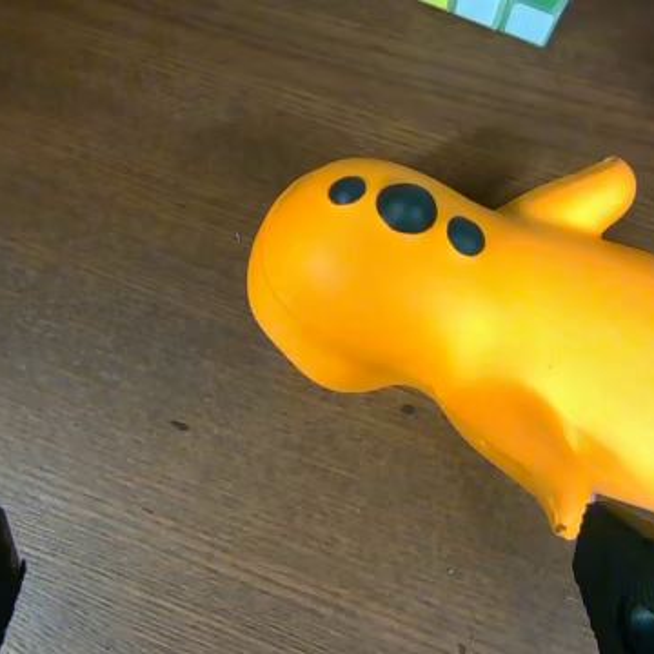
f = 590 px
I need to center on the yellow toy animal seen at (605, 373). Shift left or right?
Answer:
right
What move in the plane at right angles to the fingers makes the tool tip face the multicoloured block head-on in cm? Number only. Positive means right and down.
Answer:
[+8.5, -7.7]
how far ahead along the gripper direction is the yellow toy animal
[cm] Number only.
Answer:
4.3
